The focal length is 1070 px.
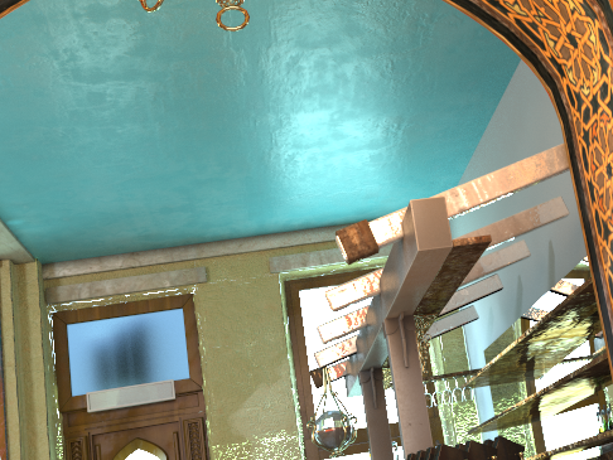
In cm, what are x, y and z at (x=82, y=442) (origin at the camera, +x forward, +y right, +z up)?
(1179, -228, -226)

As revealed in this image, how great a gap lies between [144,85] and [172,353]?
480 centimetres

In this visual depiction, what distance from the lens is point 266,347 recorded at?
39.3 feet

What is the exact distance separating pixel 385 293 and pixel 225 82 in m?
2.40

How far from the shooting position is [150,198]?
1046 centimetres

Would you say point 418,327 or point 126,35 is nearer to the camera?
point 418,327

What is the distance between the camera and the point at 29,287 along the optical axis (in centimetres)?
1176

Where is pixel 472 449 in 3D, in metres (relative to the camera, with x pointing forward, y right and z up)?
(5.52, 0.89, -1.14)

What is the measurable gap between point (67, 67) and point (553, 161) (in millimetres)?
3554

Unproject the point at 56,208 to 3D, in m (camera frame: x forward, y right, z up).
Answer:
(10.37, -2.28, 0.20)

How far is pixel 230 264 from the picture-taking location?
12.2m

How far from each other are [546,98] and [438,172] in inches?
124

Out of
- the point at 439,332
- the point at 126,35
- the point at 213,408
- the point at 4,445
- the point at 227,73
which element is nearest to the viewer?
the point at 126,35

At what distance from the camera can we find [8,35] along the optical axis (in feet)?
23.0

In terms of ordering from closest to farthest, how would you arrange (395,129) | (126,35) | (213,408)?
(126,35)
(395,129)
(213,408)

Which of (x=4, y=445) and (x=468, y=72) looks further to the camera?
(x=4, y=445)

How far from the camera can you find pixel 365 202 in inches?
456

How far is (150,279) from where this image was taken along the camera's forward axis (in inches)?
476

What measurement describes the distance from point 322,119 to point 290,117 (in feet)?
0.94

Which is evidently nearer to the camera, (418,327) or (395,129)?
(418,327)

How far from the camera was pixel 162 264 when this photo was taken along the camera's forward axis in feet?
40.0

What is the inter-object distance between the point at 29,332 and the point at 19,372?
0.43 m

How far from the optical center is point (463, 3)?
5.71 m
